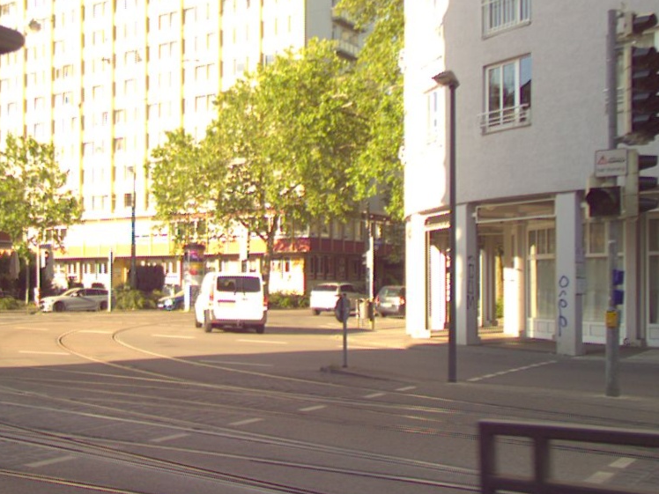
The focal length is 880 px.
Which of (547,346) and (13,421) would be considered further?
(547,346)

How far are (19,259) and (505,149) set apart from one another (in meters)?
36.9

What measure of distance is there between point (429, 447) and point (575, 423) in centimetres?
392

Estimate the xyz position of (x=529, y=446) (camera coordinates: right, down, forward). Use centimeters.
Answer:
(212, 211, 1005)

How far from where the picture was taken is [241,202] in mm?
61439

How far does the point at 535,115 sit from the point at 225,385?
30.1ft

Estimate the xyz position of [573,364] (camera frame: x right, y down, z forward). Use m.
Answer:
(5.02, 2.42, 19.73)

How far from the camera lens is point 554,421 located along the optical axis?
12.7 metres

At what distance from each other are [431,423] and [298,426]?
173 centimetres

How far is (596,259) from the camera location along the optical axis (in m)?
23.3

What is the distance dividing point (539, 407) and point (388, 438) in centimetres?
513

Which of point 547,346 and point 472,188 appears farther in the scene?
point 547,346

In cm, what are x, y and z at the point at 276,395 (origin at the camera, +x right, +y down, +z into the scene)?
(-96, 251, 1529)

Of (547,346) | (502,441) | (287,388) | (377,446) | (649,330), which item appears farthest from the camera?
(547,346)

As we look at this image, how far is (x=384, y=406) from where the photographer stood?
13495mm

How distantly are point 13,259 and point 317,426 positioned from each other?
42.6 meters

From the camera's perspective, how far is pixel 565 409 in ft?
47.8

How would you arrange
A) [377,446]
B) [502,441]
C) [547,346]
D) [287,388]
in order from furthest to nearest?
[547,346] → [287,388] → [502,441] → [377,446]

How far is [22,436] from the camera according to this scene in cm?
970

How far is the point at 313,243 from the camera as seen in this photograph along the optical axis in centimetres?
6600

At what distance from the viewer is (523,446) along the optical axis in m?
10.1

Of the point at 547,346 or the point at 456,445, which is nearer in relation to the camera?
the point at 456,445

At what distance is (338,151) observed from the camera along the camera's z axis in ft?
149
